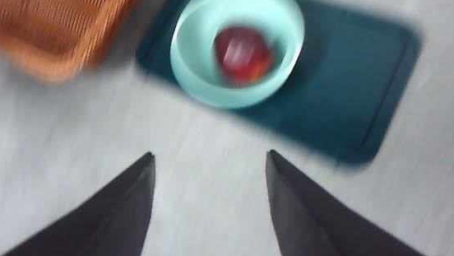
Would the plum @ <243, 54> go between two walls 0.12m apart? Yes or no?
Yes
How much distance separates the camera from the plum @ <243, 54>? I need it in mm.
334mm
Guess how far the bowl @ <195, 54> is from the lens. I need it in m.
0.372m
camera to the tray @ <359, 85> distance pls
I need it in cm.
35.4cm
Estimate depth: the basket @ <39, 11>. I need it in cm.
47.0cm
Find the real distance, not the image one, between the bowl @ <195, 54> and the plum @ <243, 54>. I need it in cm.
5.8cm
